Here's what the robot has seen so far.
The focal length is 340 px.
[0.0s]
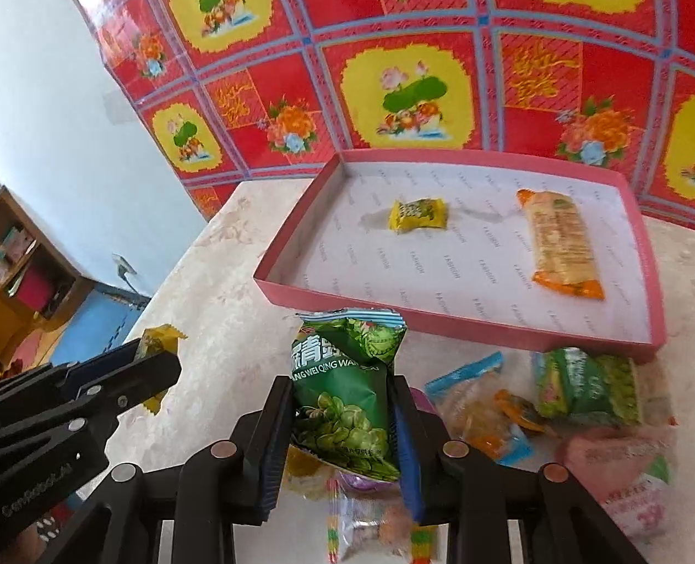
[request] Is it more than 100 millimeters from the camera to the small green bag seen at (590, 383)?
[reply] yep
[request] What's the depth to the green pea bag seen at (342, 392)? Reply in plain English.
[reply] The camera is 103 millimeters from the green pea bag seen at (342, 392).
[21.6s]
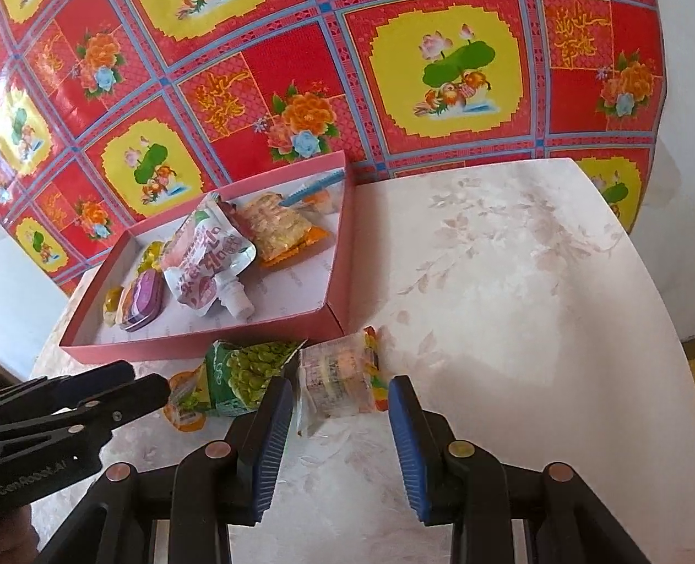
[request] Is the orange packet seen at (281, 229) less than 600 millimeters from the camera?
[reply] yep
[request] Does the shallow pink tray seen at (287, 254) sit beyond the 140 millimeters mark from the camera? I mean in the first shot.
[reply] yep
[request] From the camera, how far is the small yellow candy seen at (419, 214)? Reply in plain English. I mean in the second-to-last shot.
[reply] 256 millimeters or so.
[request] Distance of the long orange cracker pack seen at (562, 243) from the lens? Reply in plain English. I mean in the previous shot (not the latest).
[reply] Around 199 millimeters.
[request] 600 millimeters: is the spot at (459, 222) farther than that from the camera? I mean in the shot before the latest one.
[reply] nope
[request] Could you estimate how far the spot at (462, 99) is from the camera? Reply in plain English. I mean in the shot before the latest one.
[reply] That's 240 millimeters.
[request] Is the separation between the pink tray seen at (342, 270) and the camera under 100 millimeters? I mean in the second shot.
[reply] nope
